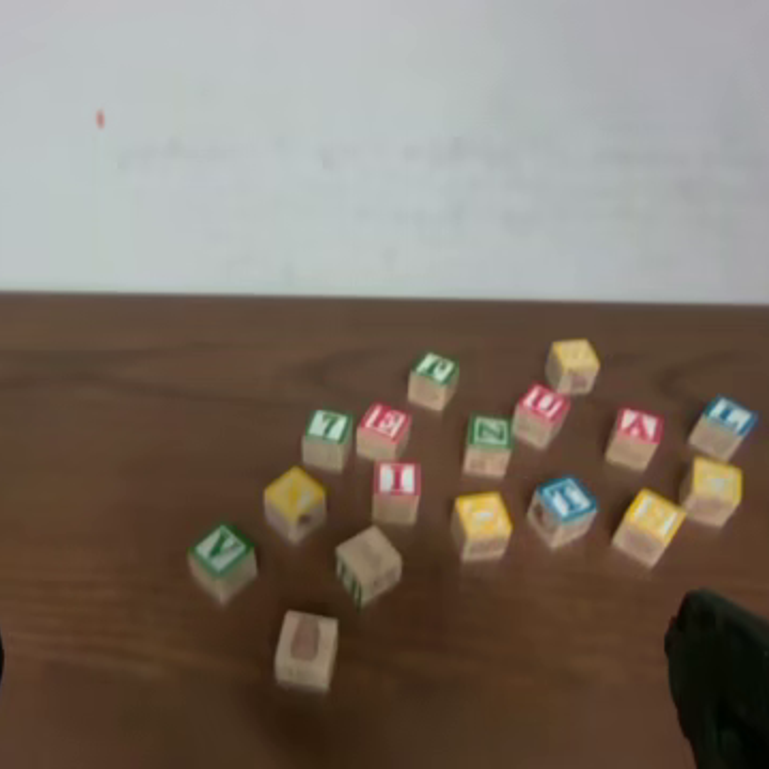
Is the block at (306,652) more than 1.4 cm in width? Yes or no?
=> Yes.
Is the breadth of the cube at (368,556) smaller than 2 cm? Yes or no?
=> No.
